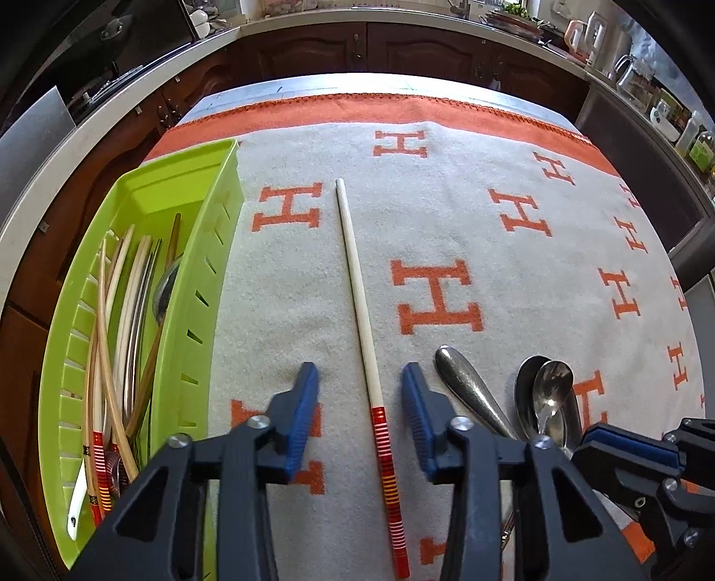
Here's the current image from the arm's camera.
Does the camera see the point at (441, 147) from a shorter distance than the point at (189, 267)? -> No
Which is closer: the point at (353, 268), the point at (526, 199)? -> The point at (353, 268)
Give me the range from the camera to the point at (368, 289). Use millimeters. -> 147 mm
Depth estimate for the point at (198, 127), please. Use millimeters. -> 248 mm
